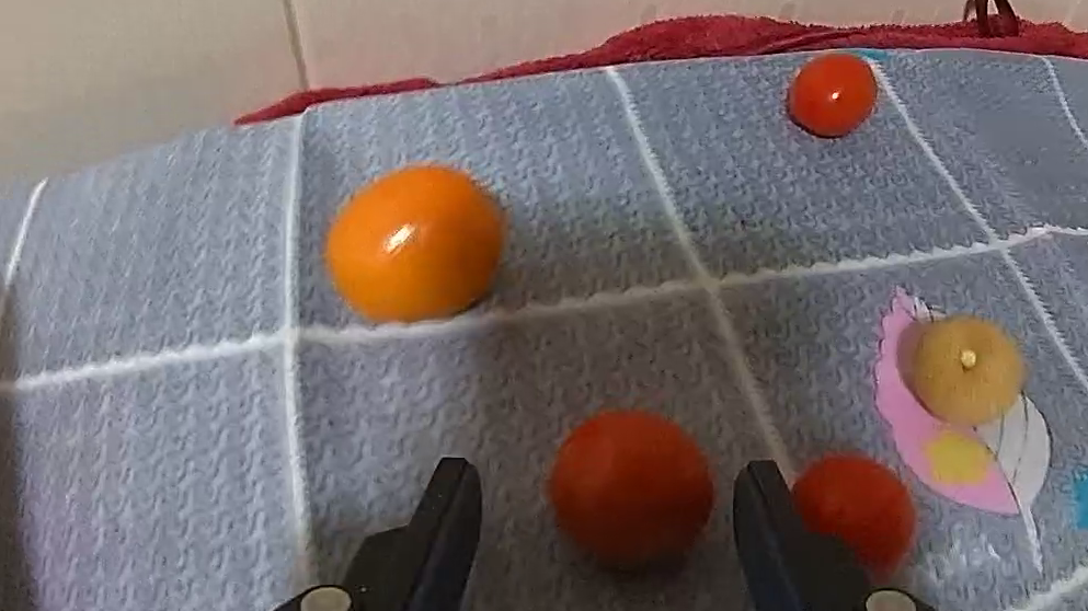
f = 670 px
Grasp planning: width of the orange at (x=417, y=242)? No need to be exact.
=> around 4 centimeters
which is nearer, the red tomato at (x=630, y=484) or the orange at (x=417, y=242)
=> the red tomato
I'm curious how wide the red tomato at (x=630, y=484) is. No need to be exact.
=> around 3 centimeters
